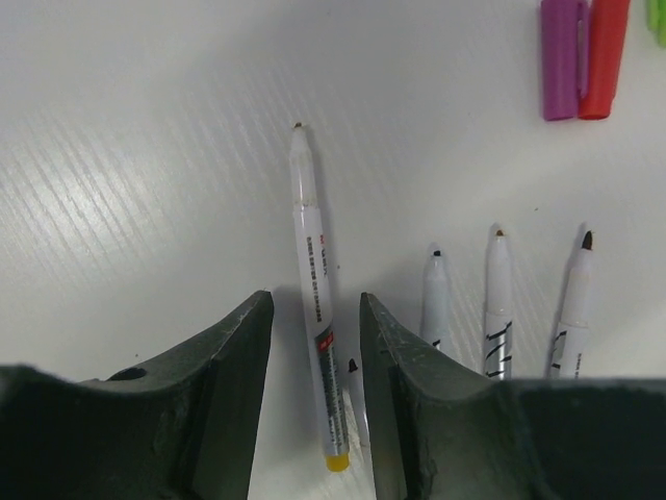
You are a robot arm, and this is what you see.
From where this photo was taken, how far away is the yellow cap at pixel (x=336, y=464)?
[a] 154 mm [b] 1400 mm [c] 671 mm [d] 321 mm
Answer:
a
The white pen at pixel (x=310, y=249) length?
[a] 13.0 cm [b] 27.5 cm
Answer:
a
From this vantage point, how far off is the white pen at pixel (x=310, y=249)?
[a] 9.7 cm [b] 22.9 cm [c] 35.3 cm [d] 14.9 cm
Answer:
d
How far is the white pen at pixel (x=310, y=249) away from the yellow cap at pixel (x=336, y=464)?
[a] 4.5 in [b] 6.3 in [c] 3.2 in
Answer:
c
